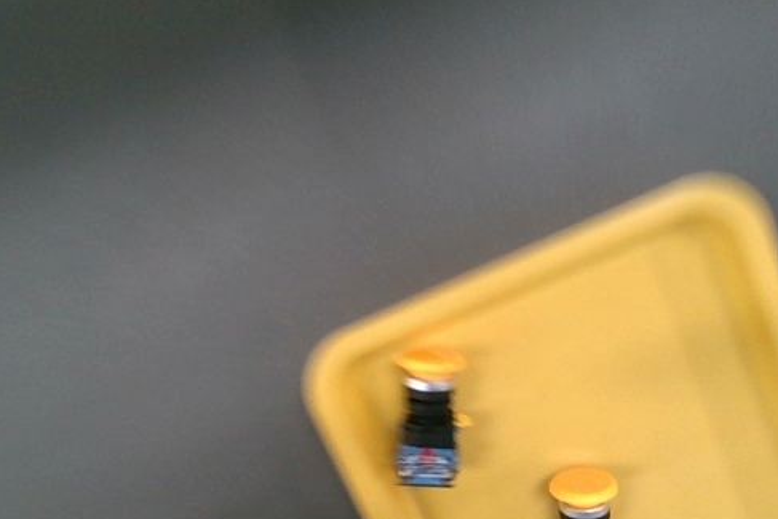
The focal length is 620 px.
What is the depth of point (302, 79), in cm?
34.9
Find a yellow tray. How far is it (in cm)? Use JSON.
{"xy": [638, 344], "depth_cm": 36.4}
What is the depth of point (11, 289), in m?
0.389
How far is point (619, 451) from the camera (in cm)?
37.9
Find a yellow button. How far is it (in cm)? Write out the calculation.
Position in the image: (580, 486)
Edge pixels: (550, 487), (617, 487)
Size in pixels = 617 - 550 = 67 px
Actual size ≈ 3.7 cm
Depth = focal length * actual size / size in pixels = 620 * 3.7 / 67 = 34.2 cm
